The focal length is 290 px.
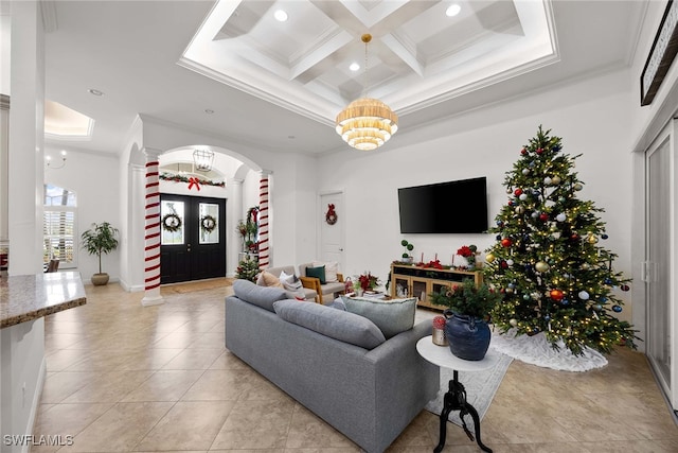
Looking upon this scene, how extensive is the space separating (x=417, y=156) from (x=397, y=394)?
4128 mm

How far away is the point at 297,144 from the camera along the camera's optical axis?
241 inches

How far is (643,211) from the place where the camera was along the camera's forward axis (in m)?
3.03

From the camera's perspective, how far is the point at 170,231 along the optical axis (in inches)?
281

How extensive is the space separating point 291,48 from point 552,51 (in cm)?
303

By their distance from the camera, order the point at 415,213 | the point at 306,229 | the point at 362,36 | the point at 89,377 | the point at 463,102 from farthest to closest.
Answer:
the point at 306,229 → the point at 415,213 → the point at 463,102 → the point at 362,36 → the point at 89,377

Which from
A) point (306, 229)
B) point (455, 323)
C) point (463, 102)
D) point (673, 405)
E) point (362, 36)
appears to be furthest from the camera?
point (306, 229)

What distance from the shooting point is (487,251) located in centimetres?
343

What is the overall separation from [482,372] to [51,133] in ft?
28.5

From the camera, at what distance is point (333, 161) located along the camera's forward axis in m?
6.56

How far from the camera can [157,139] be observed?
485 centimetres

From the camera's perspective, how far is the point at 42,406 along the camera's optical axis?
216 cm

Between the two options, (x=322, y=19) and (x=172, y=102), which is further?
(x=172, y=102)

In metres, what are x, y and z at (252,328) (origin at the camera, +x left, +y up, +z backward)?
(0.79, -0.93, -2.63)

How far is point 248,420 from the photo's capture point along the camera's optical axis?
2.02m

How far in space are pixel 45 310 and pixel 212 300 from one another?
15.0 ft

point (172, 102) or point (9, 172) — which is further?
point (172, 102)

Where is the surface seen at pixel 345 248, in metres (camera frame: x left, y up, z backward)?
(-0.15, -0.48, -6.16)

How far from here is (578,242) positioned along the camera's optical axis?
285 cm

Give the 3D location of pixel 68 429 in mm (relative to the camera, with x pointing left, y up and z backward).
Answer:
(1822, -1362, -1931)

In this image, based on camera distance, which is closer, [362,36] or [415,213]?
[362,36]

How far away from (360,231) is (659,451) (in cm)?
461

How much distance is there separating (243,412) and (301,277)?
242 centimetres
